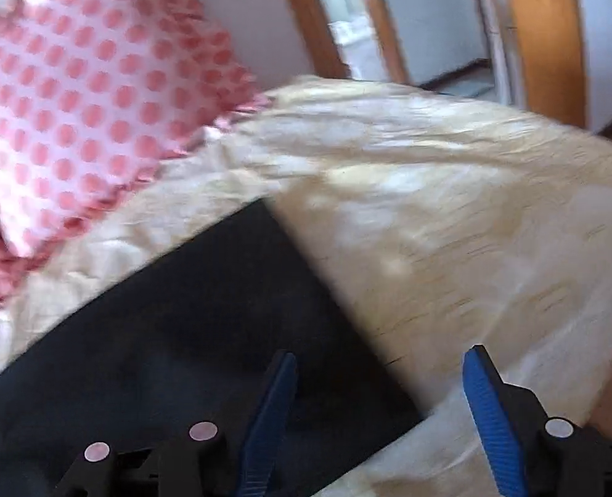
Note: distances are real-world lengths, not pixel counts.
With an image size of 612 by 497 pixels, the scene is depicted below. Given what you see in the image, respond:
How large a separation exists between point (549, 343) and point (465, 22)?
296.5cm

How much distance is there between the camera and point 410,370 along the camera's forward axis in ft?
0.420

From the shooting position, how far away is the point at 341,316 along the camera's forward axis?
15.6cm

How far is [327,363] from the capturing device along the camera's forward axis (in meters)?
0.140

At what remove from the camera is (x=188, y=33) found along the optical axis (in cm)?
46.0

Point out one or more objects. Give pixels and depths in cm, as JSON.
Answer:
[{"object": "pants", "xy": [183, 340], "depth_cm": 17.5}, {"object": "pale yellow bedspread", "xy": [473, 230], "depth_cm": 16.4}]

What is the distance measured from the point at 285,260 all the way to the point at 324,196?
0.202ft

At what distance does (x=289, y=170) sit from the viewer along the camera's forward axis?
0.284 metres

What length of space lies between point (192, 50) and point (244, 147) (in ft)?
0.719

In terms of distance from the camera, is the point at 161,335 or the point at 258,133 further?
the point at 258,133

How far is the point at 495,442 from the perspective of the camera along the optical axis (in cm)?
7.5

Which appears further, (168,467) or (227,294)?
(227,294)

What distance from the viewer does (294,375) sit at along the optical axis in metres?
0.112

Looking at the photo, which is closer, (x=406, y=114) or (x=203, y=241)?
(x=203, y=241)

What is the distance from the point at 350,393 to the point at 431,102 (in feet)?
0.780

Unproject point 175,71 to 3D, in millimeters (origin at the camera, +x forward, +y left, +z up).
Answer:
(435, 177, 225)

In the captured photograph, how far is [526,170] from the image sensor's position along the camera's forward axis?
0.178 meters

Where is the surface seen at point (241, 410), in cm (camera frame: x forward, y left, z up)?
(8.7, 1.7, -3.9)
